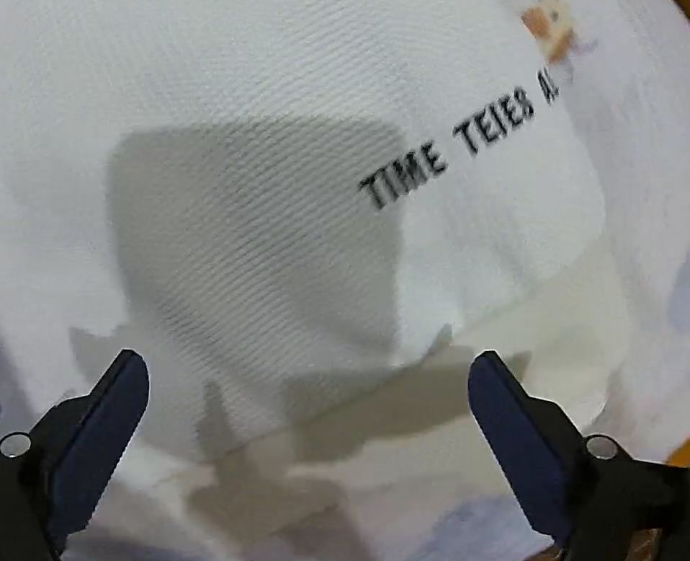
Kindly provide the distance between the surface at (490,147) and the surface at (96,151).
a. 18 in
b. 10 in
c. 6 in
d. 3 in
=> c
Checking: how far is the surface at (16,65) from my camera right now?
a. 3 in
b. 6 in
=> b
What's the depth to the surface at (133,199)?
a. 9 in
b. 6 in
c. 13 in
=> b
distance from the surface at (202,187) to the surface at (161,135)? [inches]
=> 1 in
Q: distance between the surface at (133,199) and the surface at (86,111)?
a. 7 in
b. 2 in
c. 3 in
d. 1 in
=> b
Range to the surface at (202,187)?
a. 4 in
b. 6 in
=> b
